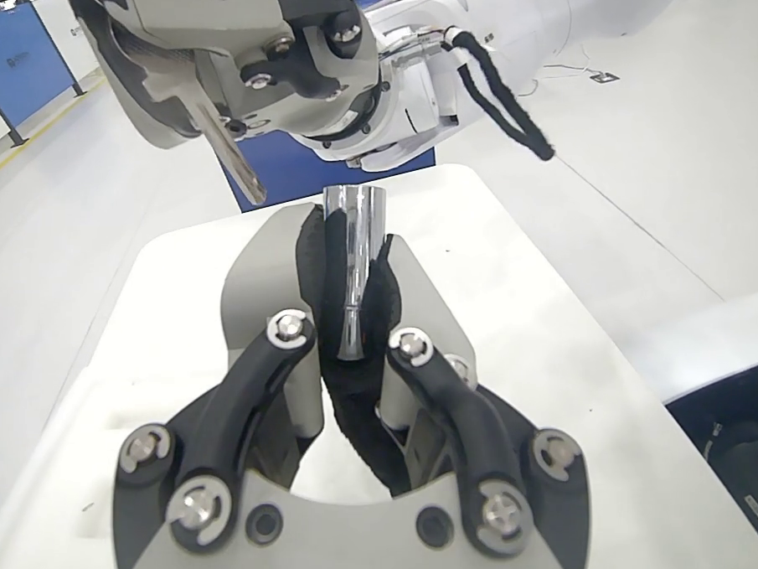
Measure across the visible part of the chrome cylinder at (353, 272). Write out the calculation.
Real span ~ 4.9 cm
Edges: (353, 185), (353, 359)
Apparent span = 359 - 185 = 174 px
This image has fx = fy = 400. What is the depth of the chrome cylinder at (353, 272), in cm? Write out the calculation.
Distance = focal length * real span / apparent span = 400 * 4.9 / 174 = 11.3 cm
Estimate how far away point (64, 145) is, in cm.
332.6
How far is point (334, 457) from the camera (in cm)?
35.7
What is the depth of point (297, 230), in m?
0.114
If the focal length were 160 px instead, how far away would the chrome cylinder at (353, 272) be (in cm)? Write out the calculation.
Distance = focal length * real span / apparent span = 160 * 4.9 / 174 = 4.5 cm
